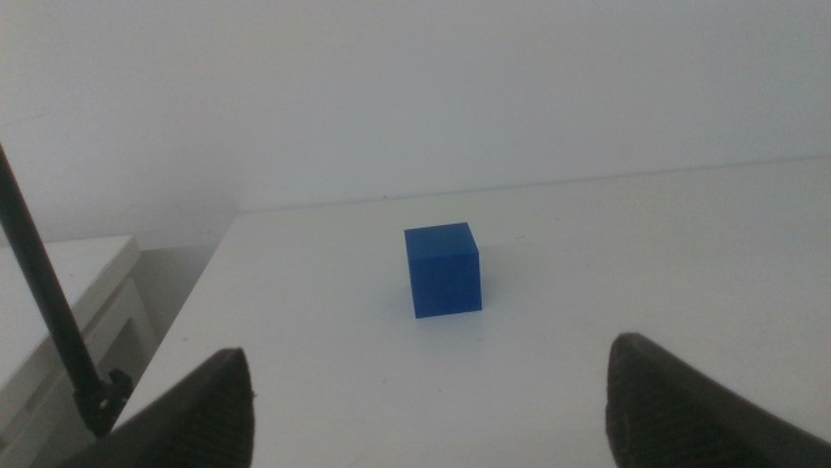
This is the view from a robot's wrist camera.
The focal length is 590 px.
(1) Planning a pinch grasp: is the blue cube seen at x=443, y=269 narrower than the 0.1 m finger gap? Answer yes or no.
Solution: yes
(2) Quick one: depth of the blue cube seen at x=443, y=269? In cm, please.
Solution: approximately 41.8 cm
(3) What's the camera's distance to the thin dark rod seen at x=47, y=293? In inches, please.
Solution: approximately 16.1 in
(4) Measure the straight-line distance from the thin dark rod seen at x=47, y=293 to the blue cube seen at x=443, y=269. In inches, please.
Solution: approximately 10.8 in
